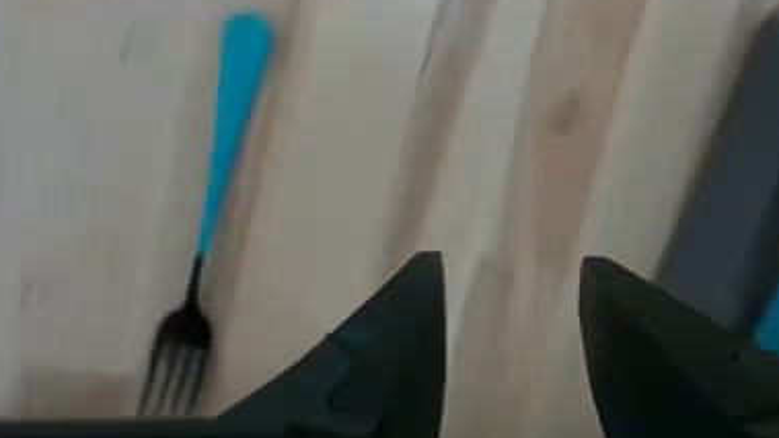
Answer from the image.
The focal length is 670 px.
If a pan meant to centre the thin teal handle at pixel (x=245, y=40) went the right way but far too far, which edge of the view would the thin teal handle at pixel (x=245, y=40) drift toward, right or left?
Right
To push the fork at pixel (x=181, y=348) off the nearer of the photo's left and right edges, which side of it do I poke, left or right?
Right
